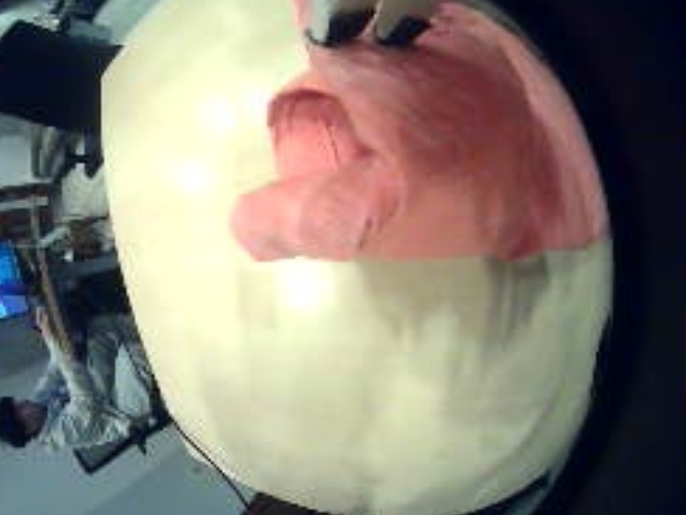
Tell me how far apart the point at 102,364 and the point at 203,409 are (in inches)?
42.28

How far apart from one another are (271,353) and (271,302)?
0.046 meters

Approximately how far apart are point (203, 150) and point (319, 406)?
23.8cm

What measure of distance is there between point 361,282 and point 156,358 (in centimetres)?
29.9

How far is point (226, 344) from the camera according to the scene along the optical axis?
0.537 feet

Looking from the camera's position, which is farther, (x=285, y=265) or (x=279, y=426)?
(x=279, y=426)

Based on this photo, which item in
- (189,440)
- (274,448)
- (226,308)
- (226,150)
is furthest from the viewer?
(189,440)

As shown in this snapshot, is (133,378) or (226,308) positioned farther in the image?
(133,378)

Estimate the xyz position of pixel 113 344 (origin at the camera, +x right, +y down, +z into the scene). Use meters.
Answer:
(-1.110, 0.465, 0.567)

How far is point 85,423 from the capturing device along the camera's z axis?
0.239 metres

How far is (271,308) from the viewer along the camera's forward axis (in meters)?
0.150

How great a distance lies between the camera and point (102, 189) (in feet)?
3.175

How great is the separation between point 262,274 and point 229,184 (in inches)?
2.93

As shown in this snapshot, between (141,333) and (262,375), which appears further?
(141,333)

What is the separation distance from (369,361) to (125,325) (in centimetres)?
132.1

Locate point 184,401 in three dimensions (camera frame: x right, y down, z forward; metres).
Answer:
(-0.201, 0.211, 0.197)

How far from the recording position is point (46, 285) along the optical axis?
220mm

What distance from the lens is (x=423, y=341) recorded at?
0.454ft

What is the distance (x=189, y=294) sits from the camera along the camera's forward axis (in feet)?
0.531

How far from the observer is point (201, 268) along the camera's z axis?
155mm

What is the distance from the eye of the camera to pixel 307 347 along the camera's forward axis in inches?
5.95

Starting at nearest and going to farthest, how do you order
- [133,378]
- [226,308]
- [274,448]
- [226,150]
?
[226,150], [226,308], [274,448], [133,378]

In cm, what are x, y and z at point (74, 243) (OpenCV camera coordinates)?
(-249.9, -23.4, 88.9)
